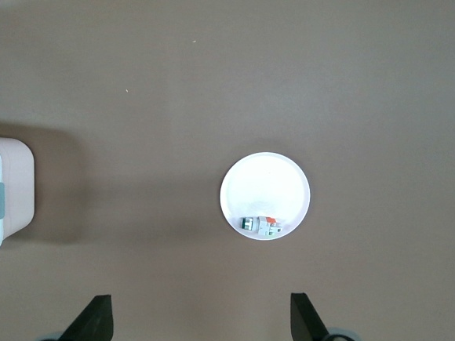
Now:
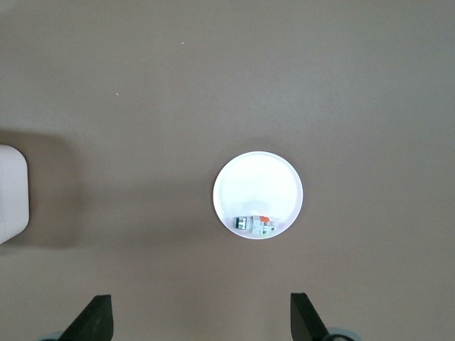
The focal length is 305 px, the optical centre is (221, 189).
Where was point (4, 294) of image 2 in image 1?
[6, 288]
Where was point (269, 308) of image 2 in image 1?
[272, 309]
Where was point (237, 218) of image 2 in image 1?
[243, 218]
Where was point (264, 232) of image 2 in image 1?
[270, 233]
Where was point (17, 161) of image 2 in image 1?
[24, 155]
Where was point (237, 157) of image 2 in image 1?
[245, 157]
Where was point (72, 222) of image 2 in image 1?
[77, 217]
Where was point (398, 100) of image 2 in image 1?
[408, 105]
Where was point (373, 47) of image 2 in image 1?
[384, 51]
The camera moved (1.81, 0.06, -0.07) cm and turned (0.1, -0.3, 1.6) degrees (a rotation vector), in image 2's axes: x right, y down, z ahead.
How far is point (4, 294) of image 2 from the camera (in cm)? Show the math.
Match in image 1: (6, 288)
Lens distortion: small
Without the rotation = (6, 288) rotated by (-0.1, 0.3, -1.6) degrees = (11, 294)
Parallax in x = 11 - 4 = 7 px, too small to triangulate
Depth ≈ 70.4 cm
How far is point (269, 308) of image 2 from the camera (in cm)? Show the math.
Match in image 1: (272, 309)
Lens distortion: small
Without the rotation = (272, 309) rotated by (-0.1, 0.3, -1.6) degrees = (277, 308)
Parallax in x = 277 - 269 = 8 px, too small to triangulate
Depth ≈ 68.5 cm
